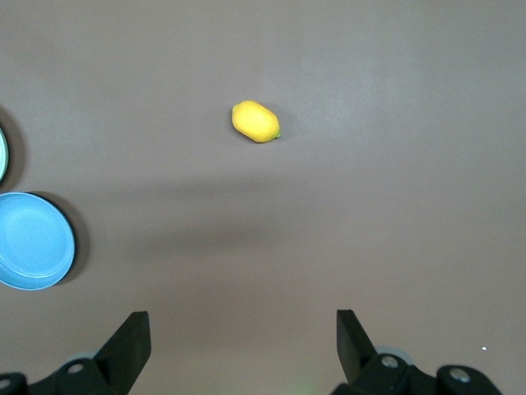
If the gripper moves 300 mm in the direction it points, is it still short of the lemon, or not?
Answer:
yes
